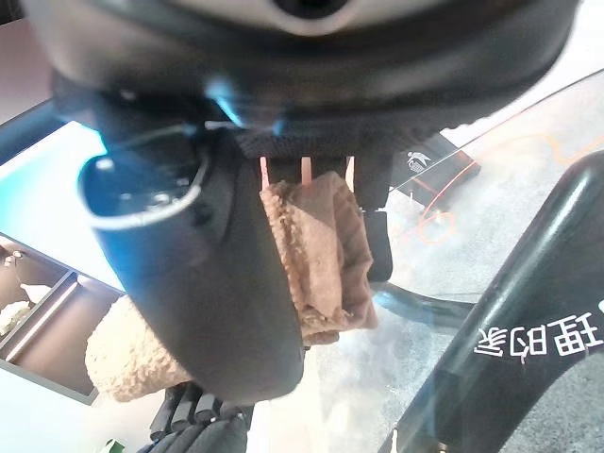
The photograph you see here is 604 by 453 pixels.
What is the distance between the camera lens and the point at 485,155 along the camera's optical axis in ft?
2.843

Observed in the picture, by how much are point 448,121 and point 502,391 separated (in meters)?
0.260

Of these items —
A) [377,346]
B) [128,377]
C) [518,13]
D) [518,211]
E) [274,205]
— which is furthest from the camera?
[377,346]

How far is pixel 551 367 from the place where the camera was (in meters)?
0.194

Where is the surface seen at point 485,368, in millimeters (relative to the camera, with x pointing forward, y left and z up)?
(235, -152, -109)

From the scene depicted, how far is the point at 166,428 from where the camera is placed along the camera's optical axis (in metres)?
0.147

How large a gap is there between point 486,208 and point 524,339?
2.167ft

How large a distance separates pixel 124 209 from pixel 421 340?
2.562ft

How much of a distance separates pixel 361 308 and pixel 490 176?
895 mm

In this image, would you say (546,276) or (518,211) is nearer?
(546,276)

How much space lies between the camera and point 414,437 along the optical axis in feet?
0.888

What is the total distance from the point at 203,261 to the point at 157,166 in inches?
0.78

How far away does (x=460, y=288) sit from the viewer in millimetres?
707

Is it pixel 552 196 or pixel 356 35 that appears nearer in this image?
pixel 356 35

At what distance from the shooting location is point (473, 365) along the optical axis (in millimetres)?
243

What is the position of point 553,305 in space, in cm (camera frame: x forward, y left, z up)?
(20.5, -18.3, -4.9)

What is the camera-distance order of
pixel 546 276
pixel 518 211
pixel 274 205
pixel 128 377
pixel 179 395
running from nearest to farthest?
pixel 274 205, pixel 128 377, pixel 179 395, pixel 546 276, pixel 518 211

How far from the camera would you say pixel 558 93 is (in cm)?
72.8

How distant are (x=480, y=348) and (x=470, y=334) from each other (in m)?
0.016

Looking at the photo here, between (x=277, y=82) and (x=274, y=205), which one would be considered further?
(x=274, y=205)

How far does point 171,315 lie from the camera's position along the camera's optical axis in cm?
6.3

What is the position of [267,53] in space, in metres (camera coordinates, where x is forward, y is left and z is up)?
(0.044, 0.005, 0.029)

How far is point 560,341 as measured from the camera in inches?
7.42
